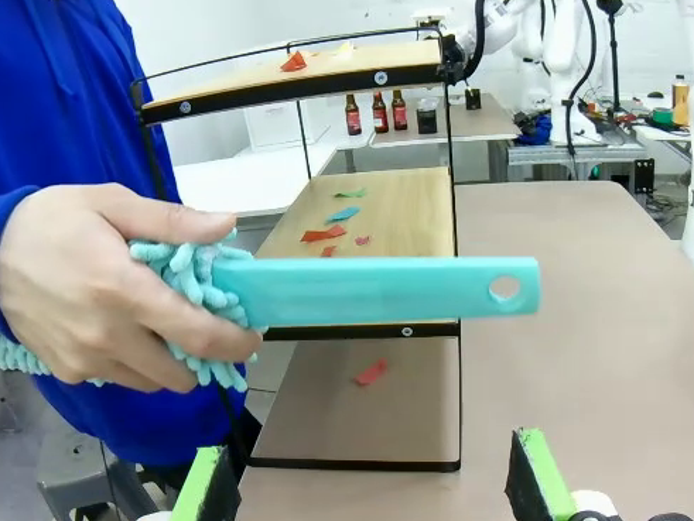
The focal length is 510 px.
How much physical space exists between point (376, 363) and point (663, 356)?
343mm

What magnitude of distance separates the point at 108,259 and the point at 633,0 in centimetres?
407.3

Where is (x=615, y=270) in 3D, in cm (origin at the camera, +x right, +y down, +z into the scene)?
(40.1, 0.9, 69.8)

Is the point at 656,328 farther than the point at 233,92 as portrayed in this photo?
Yes

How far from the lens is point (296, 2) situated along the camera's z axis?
306.1 cm

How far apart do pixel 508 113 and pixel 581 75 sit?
1.609 ft

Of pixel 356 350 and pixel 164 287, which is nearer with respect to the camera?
pixel 164 287

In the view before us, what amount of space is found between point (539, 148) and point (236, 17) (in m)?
1.939

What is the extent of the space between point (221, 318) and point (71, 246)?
0.242 ft

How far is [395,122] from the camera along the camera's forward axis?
88.38 inches

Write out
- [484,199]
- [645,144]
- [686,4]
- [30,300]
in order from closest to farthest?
[30,300] < [686,4] < [484,199] < [645,144]

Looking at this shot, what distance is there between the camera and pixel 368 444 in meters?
0.475

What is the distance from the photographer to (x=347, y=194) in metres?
0.648

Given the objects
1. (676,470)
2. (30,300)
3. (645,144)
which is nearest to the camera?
(30,300)

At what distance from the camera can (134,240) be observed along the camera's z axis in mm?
214

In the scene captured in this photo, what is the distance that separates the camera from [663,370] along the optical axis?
49.2 centimetres

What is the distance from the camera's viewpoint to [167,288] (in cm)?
20.6

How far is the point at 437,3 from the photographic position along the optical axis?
300.8 centimetres

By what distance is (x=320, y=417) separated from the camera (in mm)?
518

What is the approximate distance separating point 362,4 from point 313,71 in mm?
3147

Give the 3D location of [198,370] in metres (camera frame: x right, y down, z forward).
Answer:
(-0.069, 0.051, 0.228)

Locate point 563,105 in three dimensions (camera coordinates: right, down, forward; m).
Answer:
(0.870, -0.638, 1.894)

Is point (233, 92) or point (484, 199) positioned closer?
point (233, 92)
